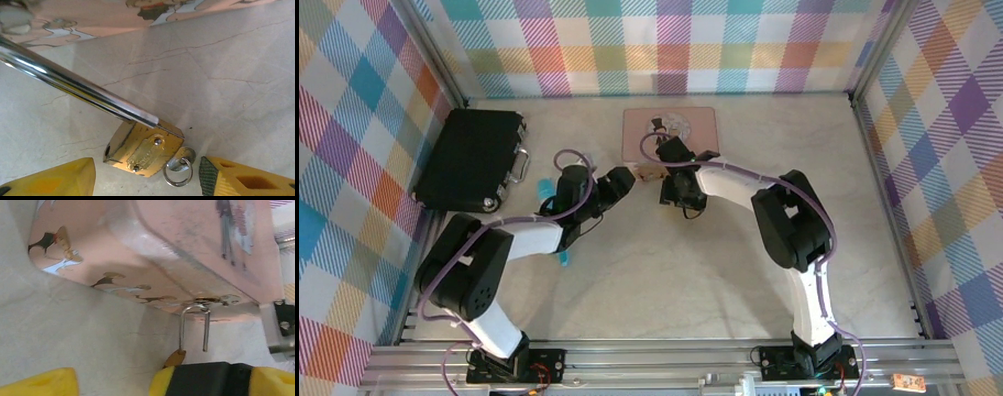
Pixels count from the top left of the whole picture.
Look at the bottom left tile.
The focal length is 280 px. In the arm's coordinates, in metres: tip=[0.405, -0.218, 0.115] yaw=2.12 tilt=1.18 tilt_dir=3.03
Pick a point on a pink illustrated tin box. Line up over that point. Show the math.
Pink illustrated tin box: pixel (172, 201)
Spot straight below the gripper: (12, 383)
Gap right in the image: about 0.019 m
Gap up in the image: about 0.088 m
Image right, in the arm's axes = (cos(yaw), sin(yaw)) = (cos(2.12), sin(2.12)) = (-0.522, 0.853)
Image up, in the arm's axes = (-sin(yaw), cos(yaw)) = (-0.853, -0.522)
Move = gap right * image right + gap up * image up = 0.019 * (-0.522, 0.853) + 0.088 * (-0.853, -0.522) = (-0.085, -0.030) m
New position = tip + move = (0.405, -0.218) + (-0.085, -0.030) = (0.320, -0.248) m
Length of the move = sqrt((-0.085)^2 + (-0.030)^2) = 0.090 m
Lined up before the move (within 0.02 m)? 0.090 >= 0.02, so no
